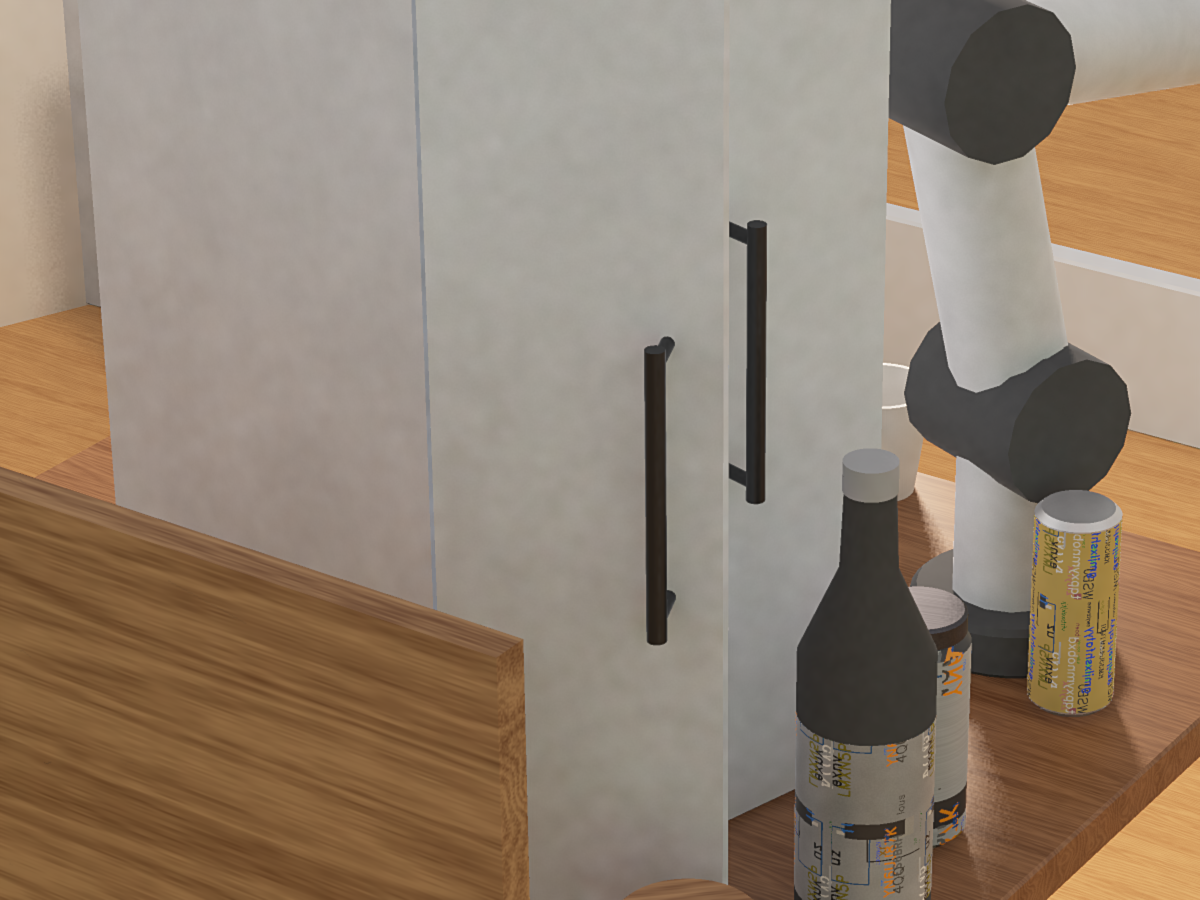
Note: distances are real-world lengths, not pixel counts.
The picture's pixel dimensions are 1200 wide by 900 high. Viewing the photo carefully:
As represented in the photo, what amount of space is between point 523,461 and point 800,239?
0.237m

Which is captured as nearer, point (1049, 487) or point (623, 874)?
point (623, 874)

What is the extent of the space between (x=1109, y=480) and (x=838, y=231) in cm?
252.8

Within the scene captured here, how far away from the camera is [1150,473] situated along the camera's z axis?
4.683 m

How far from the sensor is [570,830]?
6.990 feet

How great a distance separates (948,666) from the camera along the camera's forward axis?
2.214 meters

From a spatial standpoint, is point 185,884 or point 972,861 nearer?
point 185,884

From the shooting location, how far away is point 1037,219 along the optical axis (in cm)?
233.7

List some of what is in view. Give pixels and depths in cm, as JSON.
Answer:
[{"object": "can", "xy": [1074, 602], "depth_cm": 236.6}]

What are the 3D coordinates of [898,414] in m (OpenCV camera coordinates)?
(0.201, -0.024, 2.629)

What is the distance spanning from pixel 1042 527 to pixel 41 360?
283.5 cm

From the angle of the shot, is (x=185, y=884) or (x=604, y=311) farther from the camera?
(x=604, y=311)

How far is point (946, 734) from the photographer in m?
2.234

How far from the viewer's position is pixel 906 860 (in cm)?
212.4

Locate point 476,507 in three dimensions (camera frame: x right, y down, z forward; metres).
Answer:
(-0.065, 0.030, 2.055)

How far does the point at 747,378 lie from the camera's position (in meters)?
2.138

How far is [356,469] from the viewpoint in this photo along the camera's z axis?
2.117 metres

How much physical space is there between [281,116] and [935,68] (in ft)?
1.316
